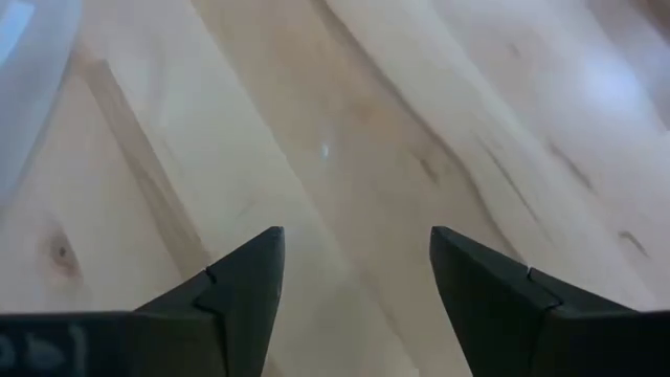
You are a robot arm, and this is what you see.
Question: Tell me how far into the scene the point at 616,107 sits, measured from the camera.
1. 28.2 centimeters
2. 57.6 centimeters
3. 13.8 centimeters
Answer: 3.

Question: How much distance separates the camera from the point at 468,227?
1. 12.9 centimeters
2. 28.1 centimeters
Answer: 1.

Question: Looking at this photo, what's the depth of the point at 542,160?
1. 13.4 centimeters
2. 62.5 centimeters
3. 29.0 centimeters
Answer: 1.

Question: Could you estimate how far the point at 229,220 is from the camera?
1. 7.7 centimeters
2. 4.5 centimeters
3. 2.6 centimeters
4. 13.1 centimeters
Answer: 4.

